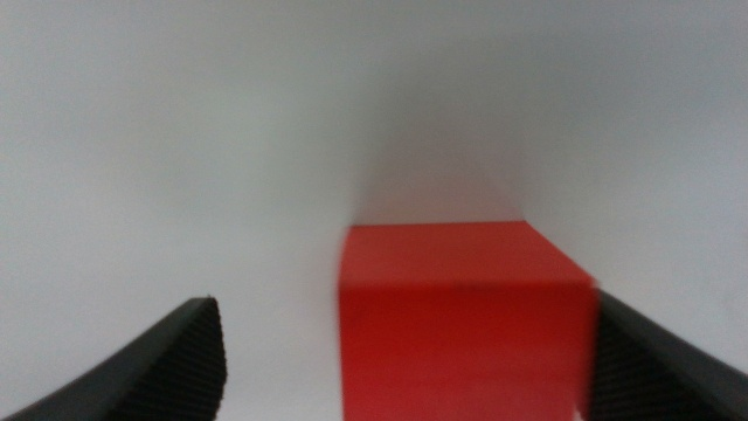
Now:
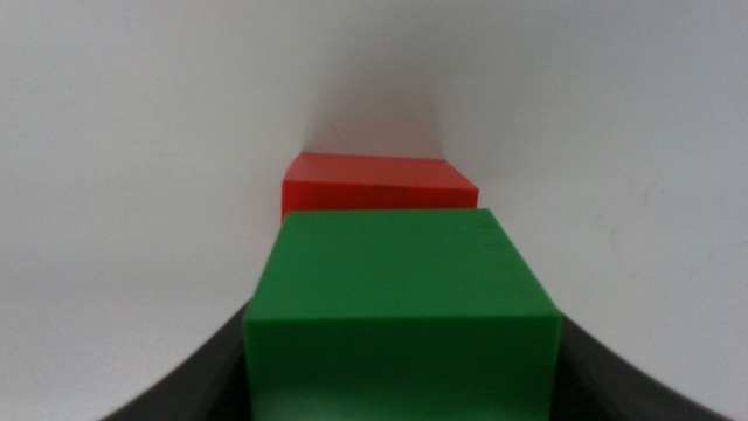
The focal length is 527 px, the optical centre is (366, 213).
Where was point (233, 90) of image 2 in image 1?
[261, 159]
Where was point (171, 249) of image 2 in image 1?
hidden
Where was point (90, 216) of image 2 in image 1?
[108, 313]
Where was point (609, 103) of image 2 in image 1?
[704, 138]
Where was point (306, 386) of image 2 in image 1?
moved
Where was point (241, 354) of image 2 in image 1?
on the gripper
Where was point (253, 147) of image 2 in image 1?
[287, 222]
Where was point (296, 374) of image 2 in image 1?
moved
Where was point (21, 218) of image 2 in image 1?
[32, 319]
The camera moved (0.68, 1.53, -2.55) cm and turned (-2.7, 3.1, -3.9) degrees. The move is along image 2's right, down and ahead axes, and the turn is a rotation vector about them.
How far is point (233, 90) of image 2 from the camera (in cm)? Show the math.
In image 1: (261, 159)
Lens distortion: small
Corrected for the turn = (261, 159) rotated by (2.7, -3.1, 3.9) degrees = (235, 125)
Shift in y = 125 - 90 = 35 px
Pixels from centre = 125 - 213 = -88 px
Depth = (focal length × move down - pixels from centre × move ahead) / shift = (527 × 1.53 - (-88) × (-2.55)) / 35 = (806.31 - 224.4) / 35 = 581.91 / 35 = 16.6 cm
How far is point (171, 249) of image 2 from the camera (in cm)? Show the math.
In image 1: hidden, so can't triangulate
Estimated depth ≈ 18.3 cm
